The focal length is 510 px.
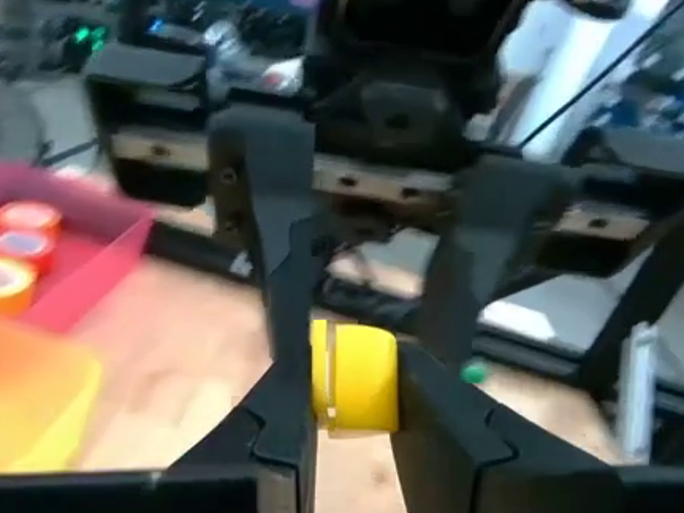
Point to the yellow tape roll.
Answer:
(353, 379)

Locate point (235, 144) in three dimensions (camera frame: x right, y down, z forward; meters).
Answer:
(-0.031, -0.032, 0.145)

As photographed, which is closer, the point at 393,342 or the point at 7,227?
the point at 393,342

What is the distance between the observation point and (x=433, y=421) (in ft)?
0.236

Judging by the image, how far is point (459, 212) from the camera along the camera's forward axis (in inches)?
5.84

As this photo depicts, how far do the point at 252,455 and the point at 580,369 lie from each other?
64.5 cm

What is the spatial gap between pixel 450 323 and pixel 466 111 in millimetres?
72

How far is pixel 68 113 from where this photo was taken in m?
3.570

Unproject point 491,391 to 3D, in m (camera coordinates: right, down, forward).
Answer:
(0.159, 0.146, 0.561)

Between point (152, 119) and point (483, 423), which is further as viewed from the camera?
point (152, 119)

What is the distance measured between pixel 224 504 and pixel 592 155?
16.0 centimetres

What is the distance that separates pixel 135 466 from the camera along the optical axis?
1.107 feet

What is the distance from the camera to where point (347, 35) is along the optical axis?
0.167m

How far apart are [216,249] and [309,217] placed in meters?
0.498

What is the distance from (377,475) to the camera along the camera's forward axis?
404 mm

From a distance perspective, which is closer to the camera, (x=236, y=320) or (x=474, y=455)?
(x=474, y=455)

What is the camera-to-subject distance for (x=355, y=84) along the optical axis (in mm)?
160

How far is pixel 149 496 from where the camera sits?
33 millimetres
